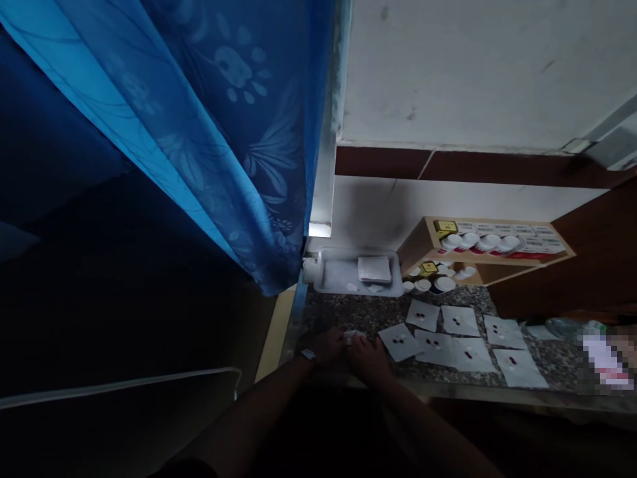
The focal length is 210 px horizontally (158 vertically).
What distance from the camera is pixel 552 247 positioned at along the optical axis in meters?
0.439

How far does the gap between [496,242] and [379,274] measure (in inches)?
13.09

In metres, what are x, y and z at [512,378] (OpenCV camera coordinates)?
(0.492, 0.469, 0.516)

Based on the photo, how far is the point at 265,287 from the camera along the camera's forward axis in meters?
0.804

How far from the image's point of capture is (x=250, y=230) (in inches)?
19.86

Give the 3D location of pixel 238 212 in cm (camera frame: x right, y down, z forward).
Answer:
(-16.1, -7.2, 43.4)

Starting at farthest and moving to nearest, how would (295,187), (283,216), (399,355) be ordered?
(399,355) → (283,216) → (295,187)

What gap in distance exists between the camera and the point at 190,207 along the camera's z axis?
463 mm

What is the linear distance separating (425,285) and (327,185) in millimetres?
475

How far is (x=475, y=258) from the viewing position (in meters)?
0.502

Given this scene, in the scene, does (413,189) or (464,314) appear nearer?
(413,189)

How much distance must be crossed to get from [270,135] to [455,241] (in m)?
0.459

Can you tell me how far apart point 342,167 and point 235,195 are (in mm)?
212

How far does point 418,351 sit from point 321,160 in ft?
2.277

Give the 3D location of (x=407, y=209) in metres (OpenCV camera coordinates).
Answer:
(0.213, -0.096, 0.495)

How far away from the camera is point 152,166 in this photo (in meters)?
0.352

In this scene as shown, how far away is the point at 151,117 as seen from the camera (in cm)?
24.4

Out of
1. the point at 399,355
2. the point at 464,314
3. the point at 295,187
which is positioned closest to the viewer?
the point at 295,187

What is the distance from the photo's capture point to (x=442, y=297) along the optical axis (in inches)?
25.76

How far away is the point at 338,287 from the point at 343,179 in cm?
44.8

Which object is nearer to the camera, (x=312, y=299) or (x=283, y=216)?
(x=283, y=216)

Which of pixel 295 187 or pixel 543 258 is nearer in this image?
pixel 295 187

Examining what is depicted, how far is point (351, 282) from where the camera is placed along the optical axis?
27.61 inches
